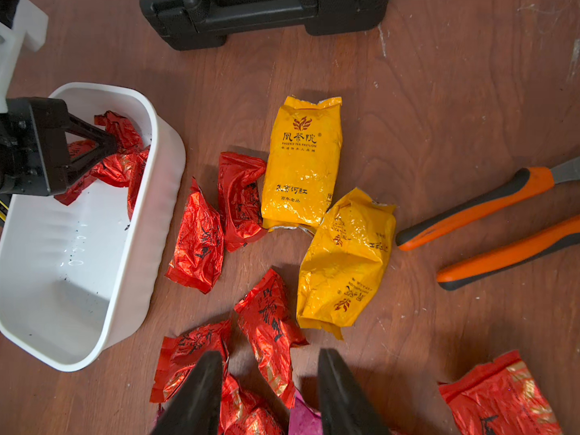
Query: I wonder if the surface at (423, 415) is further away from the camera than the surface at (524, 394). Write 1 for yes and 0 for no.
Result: 1
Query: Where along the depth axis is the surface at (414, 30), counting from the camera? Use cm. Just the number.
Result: 25
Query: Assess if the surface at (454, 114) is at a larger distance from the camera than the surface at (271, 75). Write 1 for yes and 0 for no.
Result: 0
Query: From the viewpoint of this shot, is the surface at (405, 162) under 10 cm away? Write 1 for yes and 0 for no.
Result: 0
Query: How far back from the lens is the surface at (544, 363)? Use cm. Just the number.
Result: 20
